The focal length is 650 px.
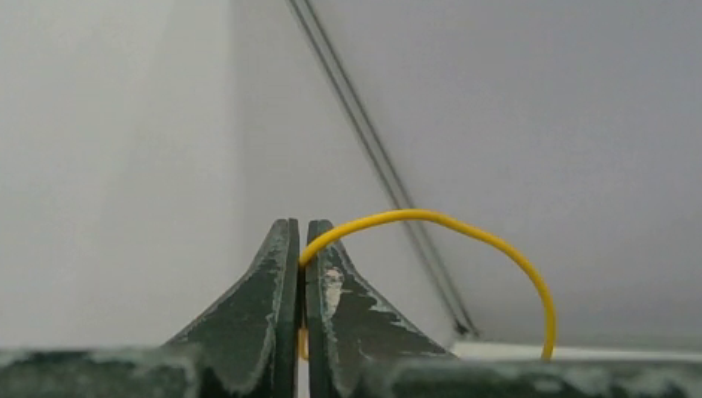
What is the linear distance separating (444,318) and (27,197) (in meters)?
0.798

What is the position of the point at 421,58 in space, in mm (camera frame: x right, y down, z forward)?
(107, -219, 998)

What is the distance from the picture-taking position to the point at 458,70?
3.208ft

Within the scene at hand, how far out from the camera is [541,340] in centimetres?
119.3

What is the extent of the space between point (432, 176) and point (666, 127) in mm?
379

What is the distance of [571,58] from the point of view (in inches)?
34.41

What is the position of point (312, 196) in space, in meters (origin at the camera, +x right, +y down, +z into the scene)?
(-0.064, -0.006, 1.032)

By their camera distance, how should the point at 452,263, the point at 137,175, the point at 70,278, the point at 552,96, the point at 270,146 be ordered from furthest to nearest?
the point at 452,263 > the point at 270,146 > the point at 552,96 > the point at 137,175 > the point at 70,278

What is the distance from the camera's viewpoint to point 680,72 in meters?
0.812

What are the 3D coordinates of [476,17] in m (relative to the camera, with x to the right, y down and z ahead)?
(0.177, -0.260, 0.912)

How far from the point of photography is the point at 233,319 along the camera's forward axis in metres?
0.089

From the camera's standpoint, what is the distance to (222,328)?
86mm

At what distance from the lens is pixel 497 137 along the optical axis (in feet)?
3.305

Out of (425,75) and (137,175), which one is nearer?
(137,175)

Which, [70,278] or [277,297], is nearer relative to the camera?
[277,297]

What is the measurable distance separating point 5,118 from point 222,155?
301 millimetres

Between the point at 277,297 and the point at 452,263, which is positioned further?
the point at 452,263

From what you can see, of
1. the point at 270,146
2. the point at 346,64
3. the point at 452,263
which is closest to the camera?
the point at 270,146

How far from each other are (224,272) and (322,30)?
1.454 ft

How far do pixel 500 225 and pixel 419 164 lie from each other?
16.8cm

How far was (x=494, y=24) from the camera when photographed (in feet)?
2.966

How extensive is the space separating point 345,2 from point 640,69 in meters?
0.447

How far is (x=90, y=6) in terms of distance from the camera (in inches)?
30.85
